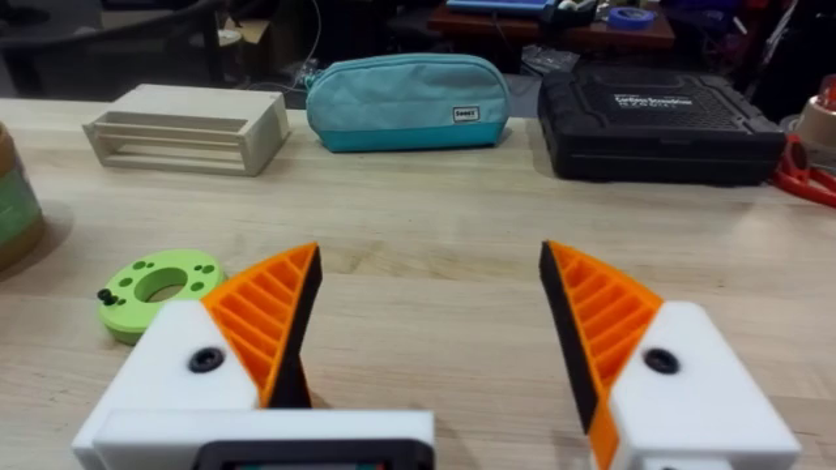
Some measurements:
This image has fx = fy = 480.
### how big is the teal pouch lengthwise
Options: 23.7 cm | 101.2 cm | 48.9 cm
23.7 cm

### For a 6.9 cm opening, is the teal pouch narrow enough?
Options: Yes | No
No

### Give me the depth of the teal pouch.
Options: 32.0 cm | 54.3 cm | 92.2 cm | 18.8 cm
54.3 cm

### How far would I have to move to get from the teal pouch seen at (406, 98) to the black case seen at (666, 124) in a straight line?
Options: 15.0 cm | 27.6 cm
27.6 cm

